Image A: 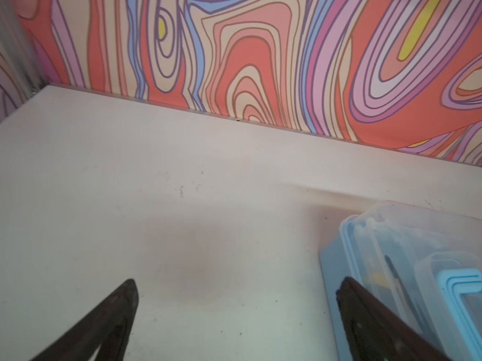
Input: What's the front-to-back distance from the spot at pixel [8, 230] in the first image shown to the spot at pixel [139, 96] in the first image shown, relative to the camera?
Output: The spot at pixel [139, 96] in the first image shown is farther from the camera than the spot at pixel [8, 230] in the first image shown by 231 mm.
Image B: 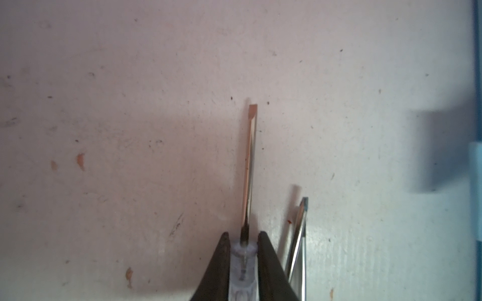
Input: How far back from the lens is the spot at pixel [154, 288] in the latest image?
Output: The spot at pixel [154, 288] in the latest image is at a depth of 94 mm.
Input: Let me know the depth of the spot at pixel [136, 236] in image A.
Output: The spot at pixel [136, 236] in image A is at a depth of 262 mm.
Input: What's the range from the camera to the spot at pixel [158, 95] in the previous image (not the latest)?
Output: Relative to the camera, the spot at pixel [158, 95] in the previous image (not the latest) sits at a depth of 463 mm.
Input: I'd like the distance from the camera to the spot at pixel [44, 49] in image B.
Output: Relative to the camera, the spot at pixel [44, 49] in image B sits at a depth of 83 mm.
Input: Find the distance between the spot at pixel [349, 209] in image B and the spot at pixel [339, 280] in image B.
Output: A straight line from the spot at pixel [349, 209] in image B to the spot at pixel [339, 280] in image B would be 44 mm long.
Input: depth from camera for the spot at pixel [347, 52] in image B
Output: The spot at pixel [347, 52] in image B lies at roughly 102 mm from the camera.
